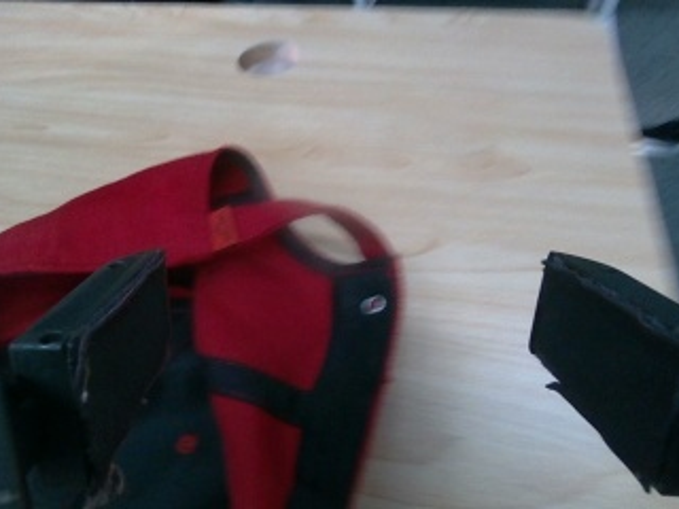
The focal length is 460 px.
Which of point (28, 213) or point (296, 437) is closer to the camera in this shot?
point (296, 437)

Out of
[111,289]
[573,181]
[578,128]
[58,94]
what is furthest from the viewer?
[58,94]

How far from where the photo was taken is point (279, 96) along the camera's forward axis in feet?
1.072

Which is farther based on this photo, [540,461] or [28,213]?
[28,213]

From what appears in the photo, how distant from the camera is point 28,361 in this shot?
5.8cm

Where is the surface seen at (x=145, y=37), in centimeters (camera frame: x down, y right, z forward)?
(-19.2, -17.2, 39.4)

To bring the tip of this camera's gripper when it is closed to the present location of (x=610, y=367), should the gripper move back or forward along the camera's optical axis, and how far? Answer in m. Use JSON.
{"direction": "back", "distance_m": 0.033}

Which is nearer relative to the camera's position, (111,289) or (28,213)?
(111,289)

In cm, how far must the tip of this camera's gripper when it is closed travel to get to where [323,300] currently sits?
9.4

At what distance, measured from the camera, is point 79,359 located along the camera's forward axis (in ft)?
0.198

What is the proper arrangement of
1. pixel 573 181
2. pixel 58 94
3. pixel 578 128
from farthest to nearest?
pixel 58 94 > pixel 578 128 > pixel 573 181

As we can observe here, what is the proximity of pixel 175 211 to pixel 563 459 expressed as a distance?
0.588ft

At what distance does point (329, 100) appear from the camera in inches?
12.66

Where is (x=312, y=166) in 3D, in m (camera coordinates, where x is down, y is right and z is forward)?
(-0.054, -0.017, 0.281)

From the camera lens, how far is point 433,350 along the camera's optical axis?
20.6 cm

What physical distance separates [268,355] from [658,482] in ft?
0.467

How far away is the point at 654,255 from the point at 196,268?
21.8 cm

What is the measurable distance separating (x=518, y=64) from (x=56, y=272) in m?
0.323

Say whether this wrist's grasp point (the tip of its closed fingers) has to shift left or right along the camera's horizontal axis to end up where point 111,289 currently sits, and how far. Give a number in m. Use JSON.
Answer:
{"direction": "left", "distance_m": 0.039}

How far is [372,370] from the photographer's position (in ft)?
0.594

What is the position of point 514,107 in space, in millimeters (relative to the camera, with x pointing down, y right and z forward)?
(-96, 113, 307)

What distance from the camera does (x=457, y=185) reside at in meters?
0.266

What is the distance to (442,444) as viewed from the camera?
18.2cm

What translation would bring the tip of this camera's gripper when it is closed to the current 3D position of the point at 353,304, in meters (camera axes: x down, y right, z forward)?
(0.015, 0.005, 0.083)

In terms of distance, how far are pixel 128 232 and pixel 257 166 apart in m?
0.115

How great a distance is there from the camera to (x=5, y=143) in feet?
1.020

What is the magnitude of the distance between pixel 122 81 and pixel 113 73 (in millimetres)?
17
